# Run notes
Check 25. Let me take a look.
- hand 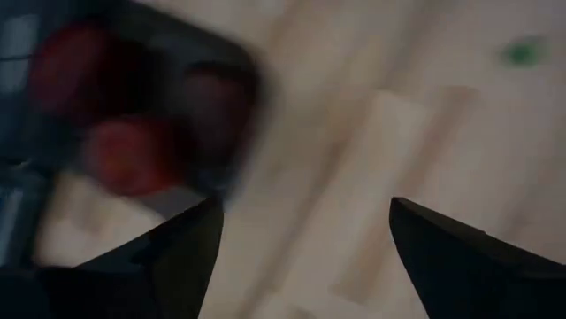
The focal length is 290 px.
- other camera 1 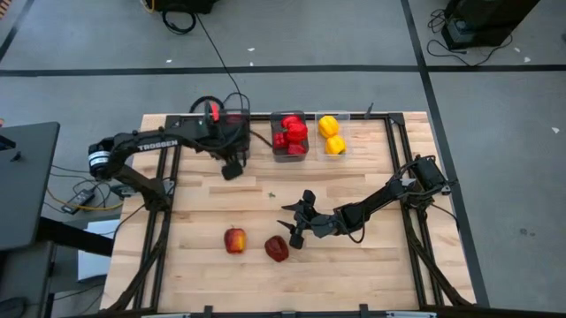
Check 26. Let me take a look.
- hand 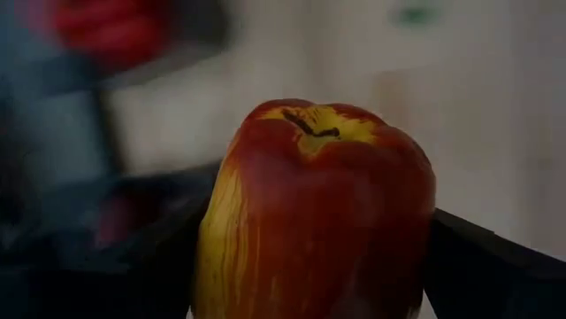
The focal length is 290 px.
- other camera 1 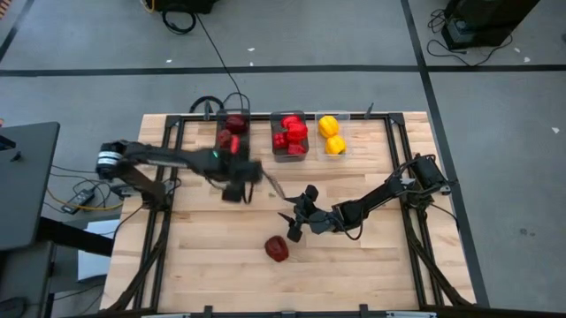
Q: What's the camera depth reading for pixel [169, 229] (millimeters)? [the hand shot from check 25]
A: 78 mm.
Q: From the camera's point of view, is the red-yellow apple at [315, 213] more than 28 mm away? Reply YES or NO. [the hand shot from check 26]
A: YES.
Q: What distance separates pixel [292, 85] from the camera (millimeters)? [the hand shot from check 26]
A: 236 mm.
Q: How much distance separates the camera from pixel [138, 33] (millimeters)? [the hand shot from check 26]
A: 210 mm.
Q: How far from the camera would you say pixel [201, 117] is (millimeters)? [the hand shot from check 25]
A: 243 mm.
